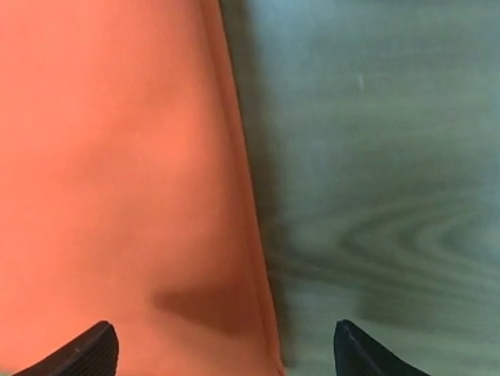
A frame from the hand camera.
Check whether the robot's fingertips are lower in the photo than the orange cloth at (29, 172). yes
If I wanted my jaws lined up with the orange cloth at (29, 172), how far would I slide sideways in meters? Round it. 0.06 meters left
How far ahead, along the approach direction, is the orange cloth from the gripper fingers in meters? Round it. 0.04 meters
